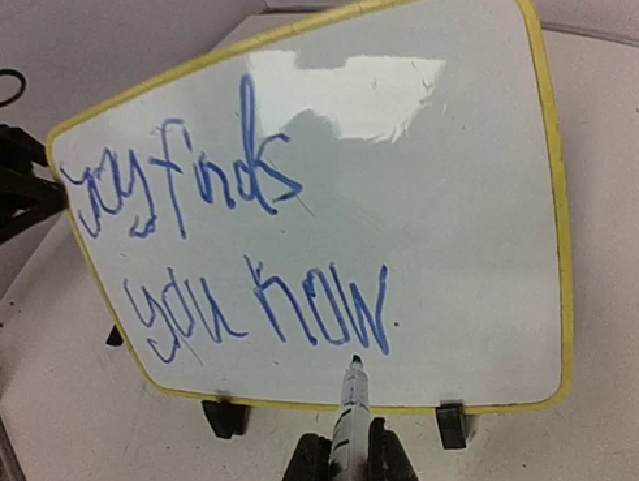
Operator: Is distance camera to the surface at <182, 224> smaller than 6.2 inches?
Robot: No.
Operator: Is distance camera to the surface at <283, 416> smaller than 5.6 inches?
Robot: No.
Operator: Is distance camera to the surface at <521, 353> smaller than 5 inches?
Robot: No.
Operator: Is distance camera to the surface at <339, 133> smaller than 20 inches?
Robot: Yes.
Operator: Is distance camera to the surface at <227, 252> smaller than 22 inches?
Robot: Yes.
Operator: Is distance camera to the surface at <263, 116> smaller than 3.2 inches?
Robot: No.
